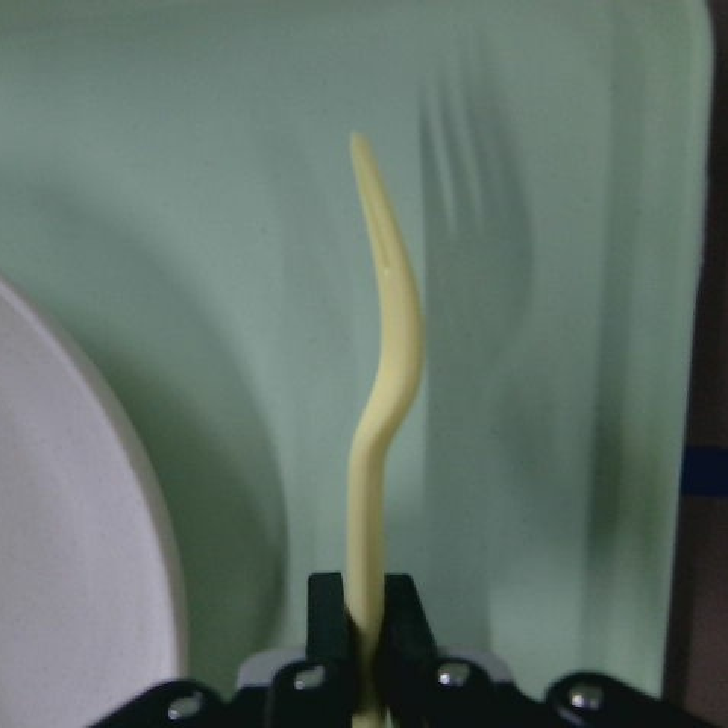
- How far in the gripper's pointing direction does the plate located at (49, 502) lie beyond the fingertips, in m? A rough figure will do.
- approximately 0.03 m
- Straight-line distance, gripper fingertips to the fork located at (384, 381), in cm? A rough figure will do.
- approximately 6 cm
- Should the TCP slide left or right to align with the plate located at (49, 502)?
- left
